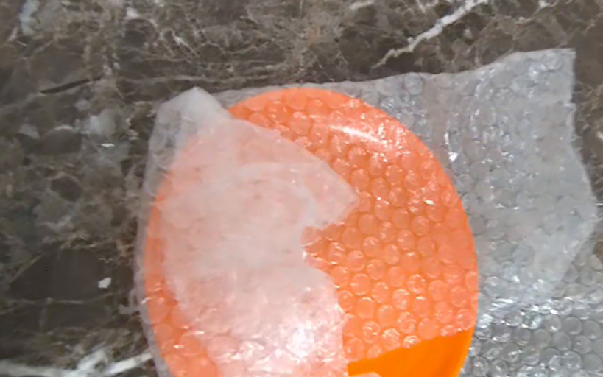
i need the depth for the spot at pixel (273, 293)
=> 0.192 metres.
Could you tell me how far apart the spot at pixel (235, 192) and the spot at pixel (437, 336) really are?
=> 0.115 metres.
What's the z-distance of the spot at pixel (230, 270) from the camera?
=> 0.190 metres.
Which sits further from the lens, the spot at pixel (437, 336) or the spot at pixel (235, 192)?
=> The spot at pixel (437, 336).
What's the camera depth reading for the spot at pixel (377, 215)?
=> 0.240 metres.
